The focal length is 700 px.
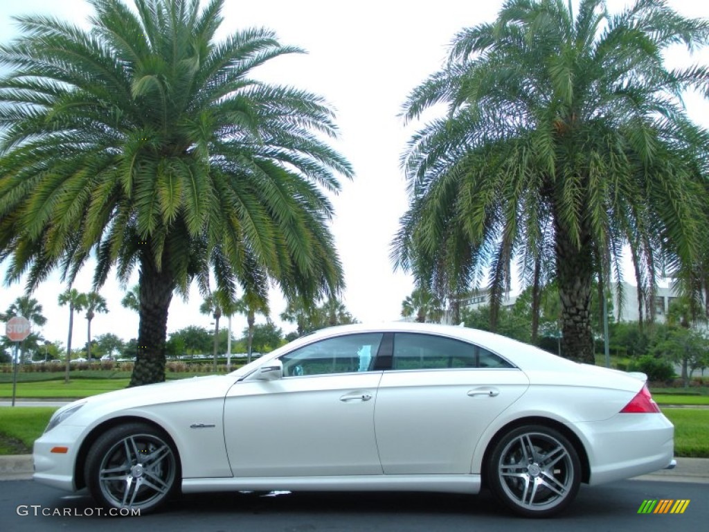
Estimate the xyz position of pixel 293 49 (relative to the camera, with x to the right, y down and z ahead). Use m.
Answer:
(-1.11, -3.97, 12.84)

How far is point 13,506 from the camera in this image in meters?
5.83

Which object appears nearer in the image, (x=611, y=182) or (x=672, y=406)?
(x=611, y=182)

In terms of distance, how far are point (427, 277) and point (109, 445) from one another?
828 centimetres

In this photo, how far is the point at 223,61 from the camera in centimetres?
1226

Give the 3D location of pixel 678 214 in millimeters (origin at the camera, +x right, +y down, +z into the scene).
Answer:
(4765, -758, 10273)

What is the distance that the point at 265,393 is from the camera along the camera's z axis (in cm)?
545

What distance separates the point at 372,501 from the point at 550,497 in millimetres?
1492

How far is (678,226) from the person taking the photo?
10.3 meters

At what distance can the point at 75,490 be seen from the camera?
5.41 meters

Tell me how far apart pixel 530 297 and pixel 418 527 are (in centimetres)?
1086

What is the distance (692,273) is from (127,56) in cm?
976

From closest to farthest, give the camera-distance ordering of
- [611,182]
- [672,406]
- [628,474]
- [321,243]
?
[628,474] → [611,182] → [321,243] → [672,406]

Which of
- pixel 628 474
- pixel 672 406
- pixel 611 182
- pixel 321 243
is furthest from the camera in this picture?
pixel 672 406

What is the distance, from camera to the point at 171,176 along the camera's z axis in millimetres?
10781

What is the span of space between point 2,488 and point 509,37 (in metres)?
10.6

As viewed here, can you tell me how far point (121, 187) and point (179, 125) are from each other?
4.74 feet

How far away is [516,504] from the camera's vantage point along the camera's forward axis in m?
5.24

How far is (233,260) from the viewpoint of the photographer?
11031 mm

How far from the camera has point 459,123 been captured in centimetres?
1213

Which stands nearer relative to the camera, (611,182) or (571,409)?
(571,409)

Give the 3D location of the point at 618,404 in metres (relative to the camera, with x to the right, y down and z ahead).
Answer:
(2.02, 1.06, 5.36)
